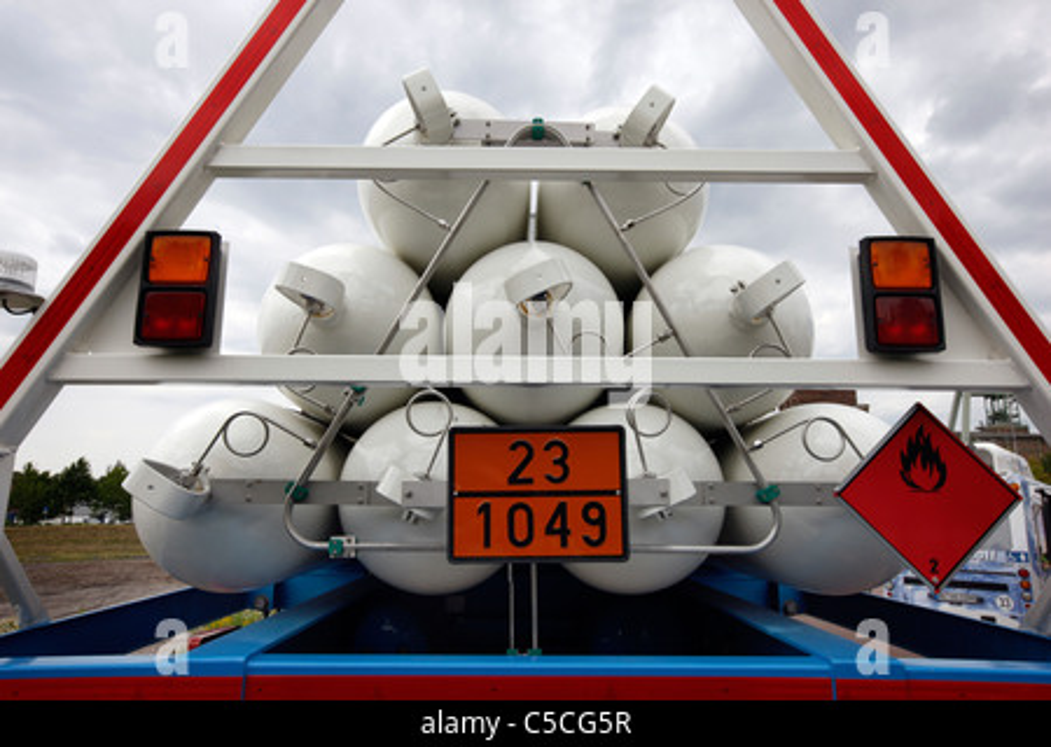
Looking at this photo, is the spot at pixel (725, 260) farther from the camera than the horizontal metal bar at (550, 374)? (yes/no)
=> yes
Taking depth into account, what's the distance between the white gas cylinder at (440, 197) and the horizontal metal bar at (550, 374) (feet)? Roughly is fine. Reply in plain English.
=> About 3 ft apart.
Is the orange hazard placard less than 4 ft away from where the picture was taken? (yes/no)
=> no
